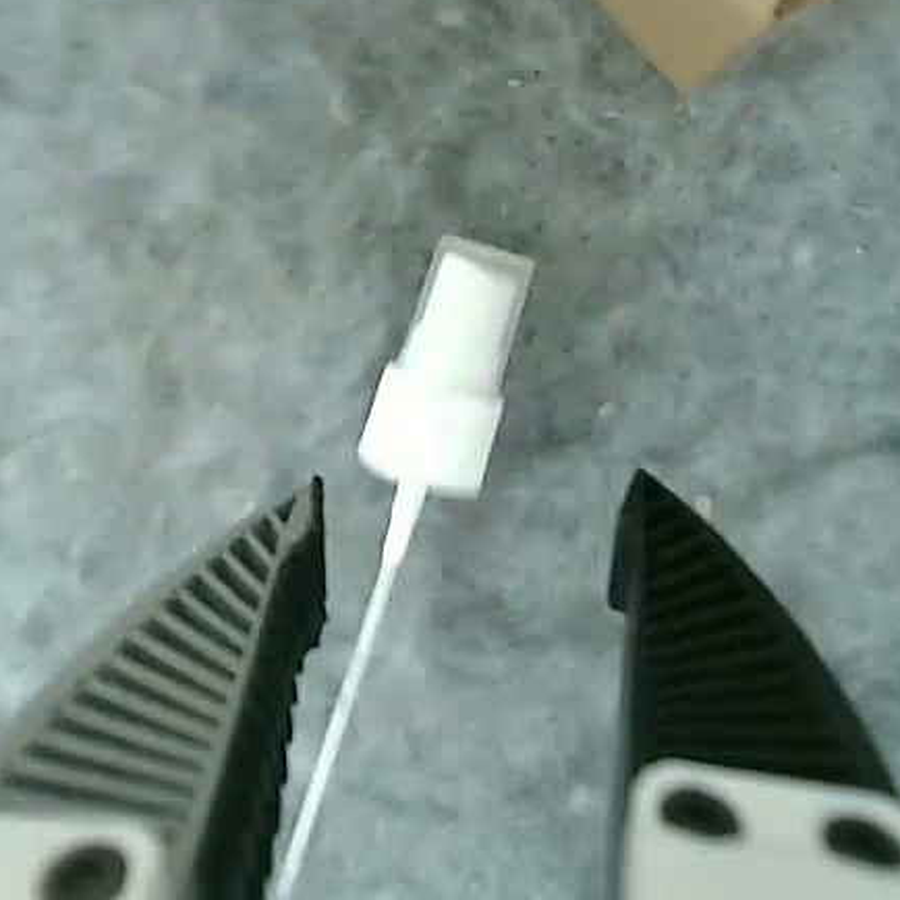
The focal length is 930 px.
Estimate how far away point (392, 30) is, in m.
0.165
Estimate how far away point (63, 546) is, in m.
0.185
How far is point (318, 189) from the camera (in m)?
0.171
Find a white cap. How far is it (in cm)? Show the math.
Pixel: (436, 411)
Opposite edges: (412, 488), (486, 246)
Span in pixels = sqrt((486 - 412)^2 + (488 - 246)^2) = 253 px
Physical span: about 4.4 cm
Depth = focal length * physical span / span in pixels = 930 * 4.4 / 253 = 16.2 cm
